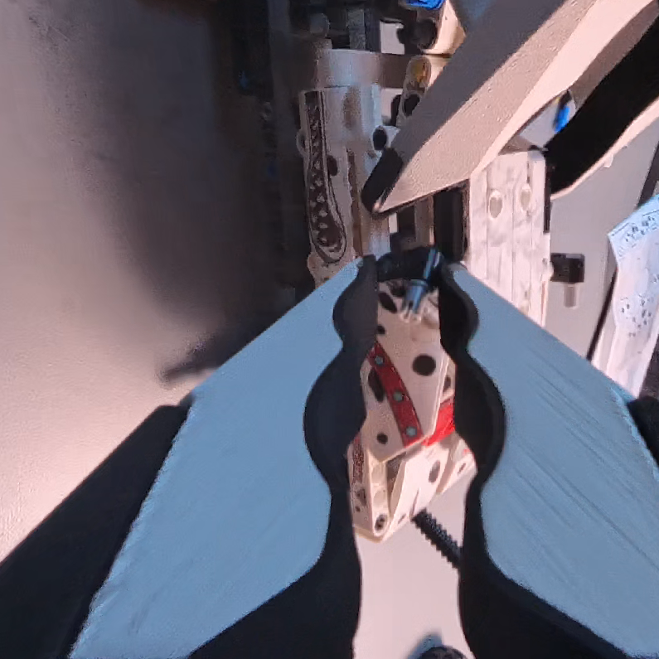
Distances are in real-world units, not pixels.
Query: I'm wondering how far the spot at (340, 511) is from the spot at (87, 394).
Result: 13.2 cm.
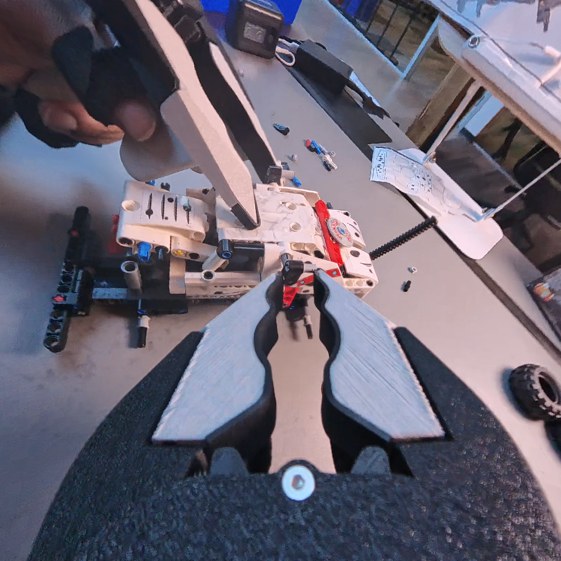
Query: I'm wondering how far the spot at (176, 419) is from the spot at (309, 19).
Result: 429.1 cm.
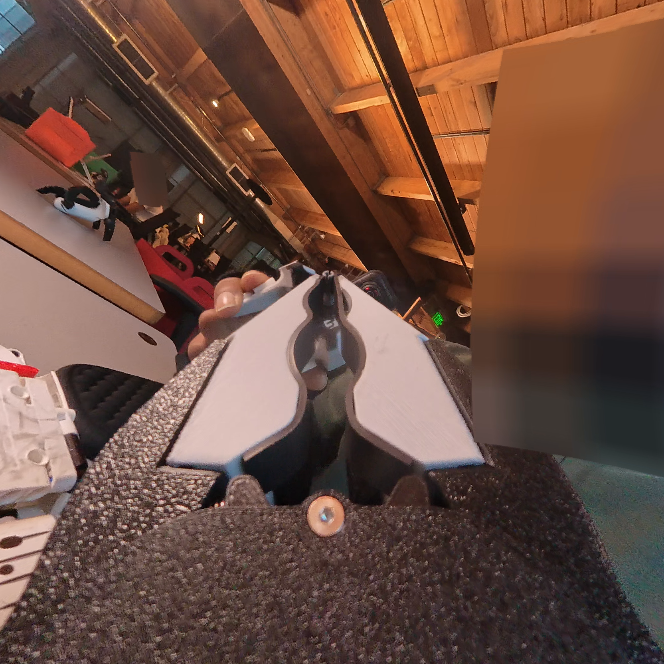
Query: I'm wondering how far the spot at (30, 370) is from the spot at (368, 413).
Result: 17.4 cm.
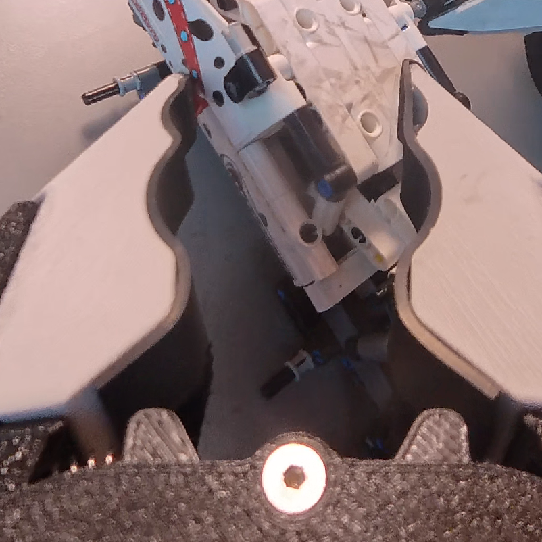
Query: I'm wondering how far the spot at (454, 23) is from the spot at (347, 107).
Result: 5.2 cm.
